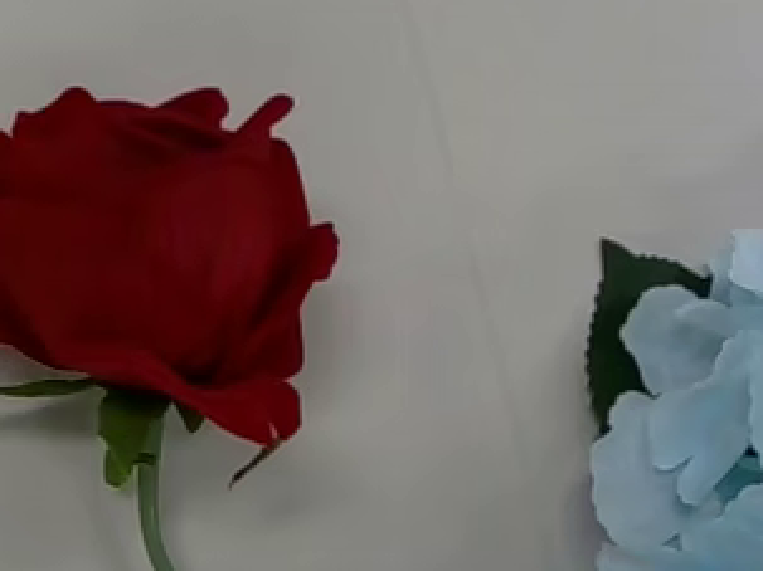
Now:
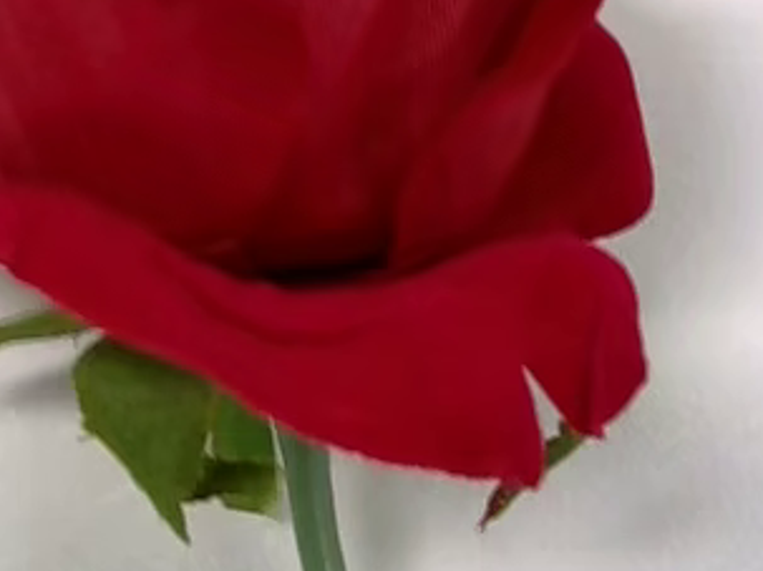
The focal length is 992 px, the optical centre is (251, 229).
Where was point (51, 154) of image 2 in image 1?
[95, 324]
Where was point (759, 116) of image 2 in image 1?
[347, 334]
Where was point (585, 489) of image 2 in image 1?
[257, 490]
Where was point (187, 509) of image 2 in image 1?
[76, 487]
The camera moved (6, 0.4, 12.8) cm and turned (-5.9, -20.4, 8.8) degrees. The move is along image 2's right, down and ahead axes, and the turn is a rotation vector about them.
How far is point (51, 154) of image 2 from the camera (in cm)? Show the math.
In image 1: (95, 324)
Lens distortion: small
With the camera's turn undone = (95, 324) rotated by (5.9, 20.4, -8.8) degrees = (460, 217)
Disparity in x = 460 - 51 = 409 px
Pixels from centre = 460 - 251 = 209 px
Depth = (focal length * move right - pixels from centre * move ahead) / disparity = (992 * 6 - 209 * 12.8) / 409 = (5952 - 2675.2) / 409 = 3276.8 / 409 = 8.0 cm
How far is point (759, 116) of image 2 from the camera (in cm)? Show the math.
In image 1: (347, 334)
Lens distortion: small
With the camera's turn undone = (347, 334) rotated by (5.9, 20.4, -8.8) degrees = (740, 190)
Disparity in y = 190 - 116 = 74 px
Pixels from centre = 190 - 229 = -39 px
Depth = (focal length * move down - pixels from centre * move ahead) / disparity = (992 * 0.4 - (-39) * 12.8) / 74 = (396.8 - (-499.2)) / 74 = 896 / 74 = 12.1 cm
